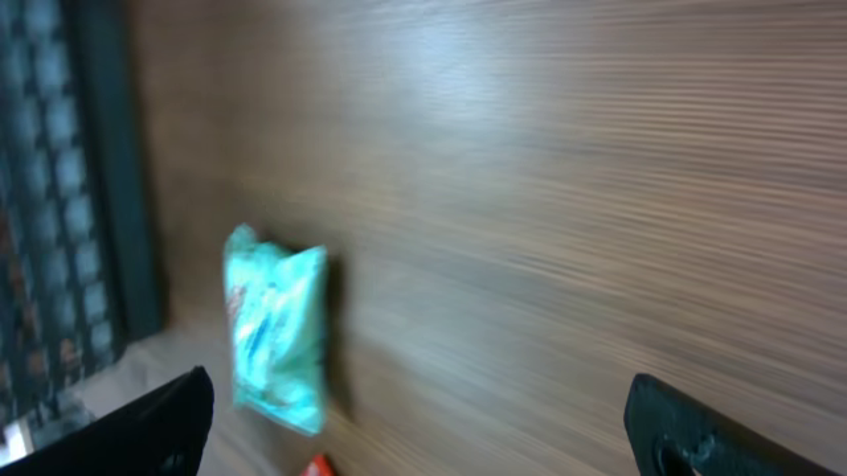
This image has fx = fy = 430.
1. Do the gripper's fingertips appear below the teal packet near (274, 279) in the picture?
yes
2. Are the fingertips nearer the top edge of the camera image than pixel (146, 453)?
yes
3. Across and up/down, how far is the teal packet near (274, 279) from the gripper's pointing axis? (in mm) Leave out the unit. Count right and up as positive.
-86, -56
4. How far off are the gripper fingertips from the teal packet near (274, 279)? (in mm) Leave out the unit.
179
